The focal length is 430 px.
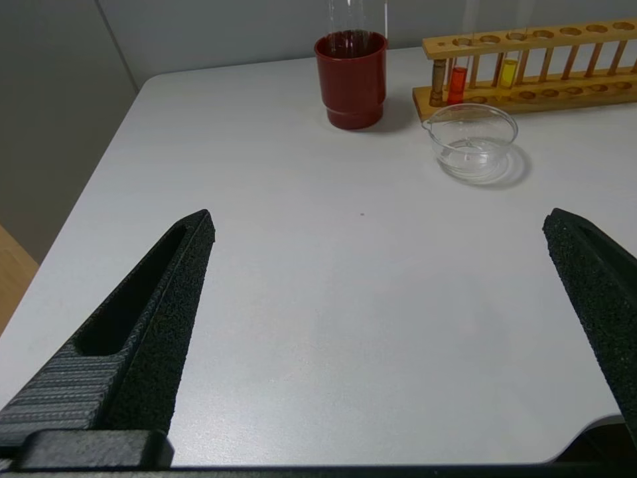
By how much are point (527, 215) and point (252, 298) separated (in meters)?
0.256

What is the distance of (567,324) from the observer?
0.301 m

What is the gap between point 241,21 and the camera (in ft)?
2.103

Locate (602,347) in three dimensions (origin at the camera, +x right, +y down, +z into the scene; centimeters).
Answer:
(6.3, 2.4, 9.0)

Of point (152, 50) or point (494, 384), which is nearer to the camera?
point (494, 384)

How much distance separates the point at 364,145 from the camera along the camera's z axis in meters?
0.484

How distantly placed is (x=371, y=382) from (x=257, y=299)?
118mm

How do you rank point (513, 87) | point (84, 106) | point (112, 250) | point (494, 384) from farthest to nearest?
point (84, 106), point (513, 87), point (112, 250), point (494, 384)

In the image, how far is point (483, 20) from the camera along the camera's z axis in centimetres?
63.6

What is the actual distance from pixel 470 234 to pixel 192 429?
26.8 cm

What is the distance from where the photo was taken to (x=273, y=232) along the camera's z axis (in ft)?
1.338

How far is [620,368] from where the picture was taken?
0.275 ft

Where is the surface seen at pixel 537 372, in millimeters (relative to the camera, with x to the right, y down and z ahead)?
(149, 91, 281)

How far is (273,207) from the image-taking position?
0.432 m

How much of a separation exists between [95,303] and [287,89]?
1.226 feet

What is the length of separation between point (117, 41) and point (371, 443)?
0.673m

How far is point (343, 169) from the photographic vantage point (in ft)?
1.502

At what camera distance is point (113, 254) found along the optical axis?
416mm

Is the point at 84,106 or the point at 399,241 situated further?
the point at 84,106

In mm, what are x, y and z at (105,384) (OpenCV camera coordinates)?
(-35, 24, 72)

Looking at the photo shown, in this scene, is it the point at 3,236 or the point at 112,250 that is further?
the point at 3,236

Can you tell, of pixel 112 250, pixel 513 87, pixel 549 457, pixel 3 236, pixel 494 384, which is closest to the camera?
pixel 549 457

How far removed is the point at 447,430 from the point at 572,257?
200mm
